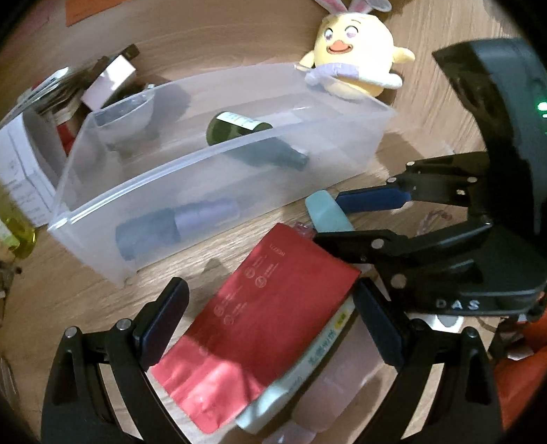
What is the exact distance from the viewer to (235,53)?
27.2 cm

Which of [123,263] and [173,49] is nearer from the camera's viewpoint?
[123,263]

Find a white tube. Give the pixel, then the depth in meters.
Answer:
[306,365], 0.092 meters

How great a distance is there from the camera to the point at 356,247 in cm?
11.2

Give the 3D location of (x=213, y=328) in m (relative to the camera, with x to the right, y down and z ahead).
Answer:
(-0.031, 0.055, 0.098)

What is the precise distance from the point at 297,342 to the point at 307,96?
0.856ft

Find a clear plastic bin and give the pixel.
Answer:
[160,190]

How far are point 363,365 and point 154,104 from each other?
0.28 meters

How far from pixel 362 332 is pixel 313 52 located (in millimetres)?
442

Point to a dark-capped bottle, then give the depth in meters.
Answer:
(174, 225), 0.118 meters

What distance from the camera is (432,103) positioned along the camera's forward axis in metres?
0.26

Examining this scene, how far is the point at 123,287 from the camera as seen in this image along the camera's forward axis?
0.404 feet

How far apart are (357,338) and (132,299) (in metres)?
0.15

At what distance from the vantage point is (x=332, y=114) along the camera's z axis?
215 mm

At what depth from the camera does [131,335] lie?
0.199 feet

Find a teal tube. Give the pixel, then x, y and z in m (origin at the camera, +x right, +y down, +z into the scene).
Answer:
[327, 213], at (0.040, -0.006, 0.154)

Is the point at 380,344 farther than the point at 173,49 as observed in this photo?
No

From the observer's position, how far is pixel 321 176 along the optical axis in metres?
0.17

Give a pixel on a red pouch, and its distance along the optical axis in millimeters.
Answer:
(268, 326), 95 millimeters

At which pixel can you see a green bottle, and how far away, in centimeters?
(236, 129), 16.7 centimeters

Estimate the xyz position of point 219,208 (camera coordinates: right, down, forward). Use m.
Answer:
(-0.033, -0.009, 0.131)

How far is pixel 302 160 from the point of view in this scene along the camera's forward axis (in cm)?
13.8
